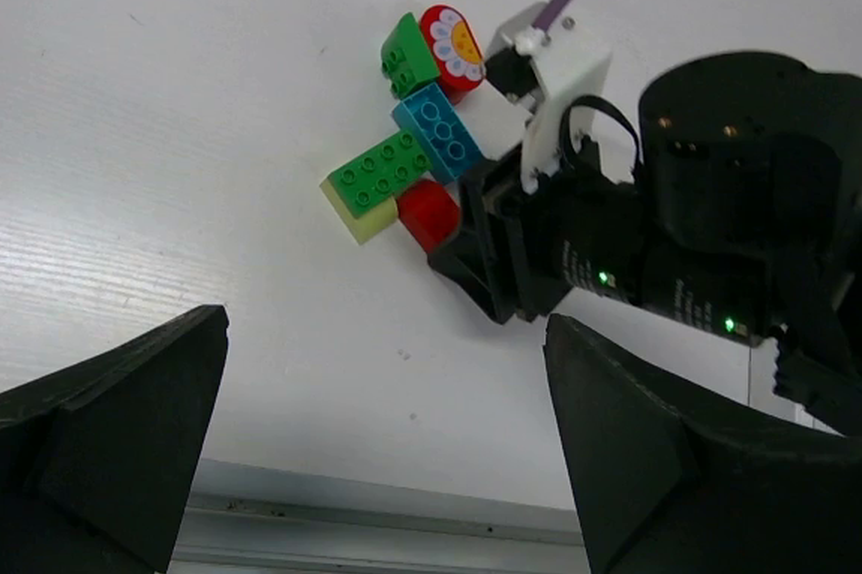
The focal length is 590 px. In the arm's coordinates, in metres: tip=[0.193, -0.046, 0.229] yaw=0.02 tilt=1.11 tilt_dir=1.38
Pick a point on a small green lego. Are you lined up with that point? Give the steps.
Small green lego: pixel (407, 56)
Going straight down, the gripper lands at: (251, 350)
Offset right in the image ≈ 0.084 m
Offset up in the image ≈ 0.192 m
Image right, in the arm's axes = (cos(yaw), sin(yaw)) = (cos(0.02), sin(0.02)) = (1.000, 0.020)
Image up, in the arm's axes = (-sin(yaw), cos(yaw)) = (-0.020, 1.000)
Move = offset right × image right + offset up × image up = 0.084 × (1.000, 0.020) + 0.192 × (-0.020, 1.000) = (0.080, 0.194) m
New position = tip + move = (0.193, -0.046) + (0.080, 0.194) = (0.273, 0.148) m
Length of the move = √(0.080² + 0.194²) = 0.210 m
Lined up (within 0.02 m)? 0.210 ≥ 0.02, so no
